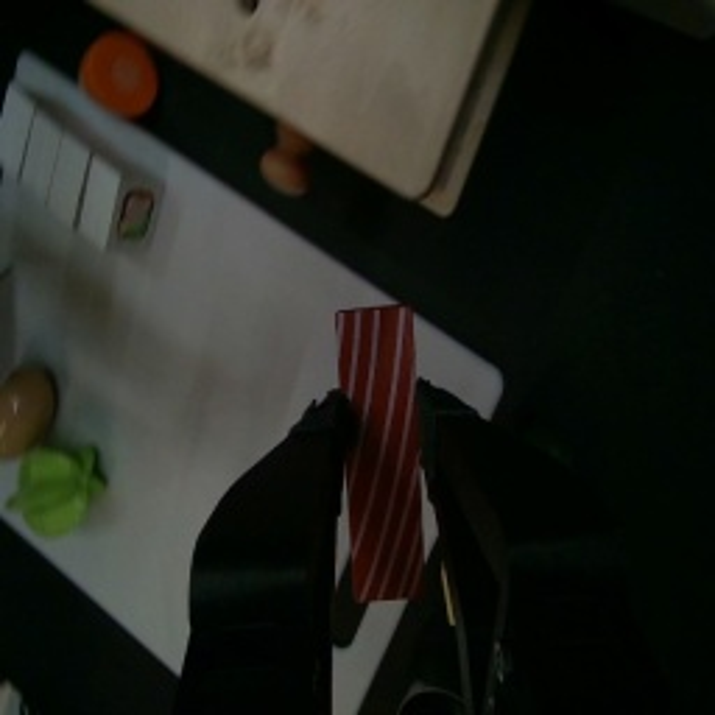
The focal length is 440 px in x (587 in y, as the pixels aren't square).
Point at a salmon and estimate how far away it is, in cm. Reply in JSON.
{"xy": [381, 518], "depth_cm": 13.3}
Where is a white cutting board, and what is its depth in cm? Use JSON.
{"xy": [199, 308], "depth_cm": 27.2}
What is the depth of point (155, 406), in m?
0.29
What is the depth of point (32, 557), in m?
0.36
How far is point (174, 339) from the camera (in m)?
0.28
